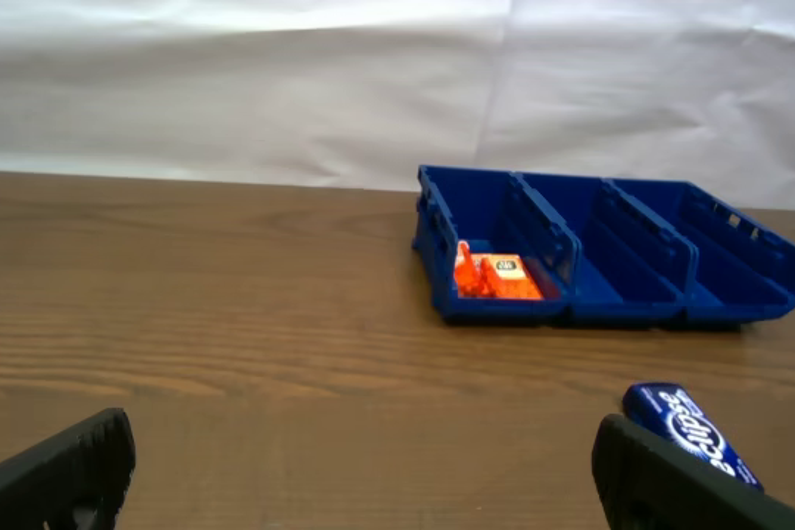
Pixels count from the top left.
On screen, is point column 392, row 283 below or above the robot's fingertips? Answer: Above.
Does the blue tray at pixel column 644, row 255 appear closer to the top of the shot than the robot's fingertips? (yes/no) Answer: Yes.
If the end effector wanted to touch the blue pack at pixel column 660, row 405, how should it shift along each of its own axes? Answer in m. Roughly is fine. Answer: Right 0.19 meters, down 0.14 meters, forward 0.17 meters.
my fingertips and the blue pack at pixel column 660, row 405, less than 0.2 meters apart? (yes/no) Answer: No.
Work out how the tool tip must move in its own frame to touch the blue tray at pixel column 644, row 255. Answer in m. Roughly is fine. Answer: Right 0.24 meters, down 0.11 meters, forward 0.33 meters.
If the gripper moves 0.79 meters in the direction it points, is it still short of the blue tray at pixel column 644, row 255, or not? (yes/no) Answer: No.
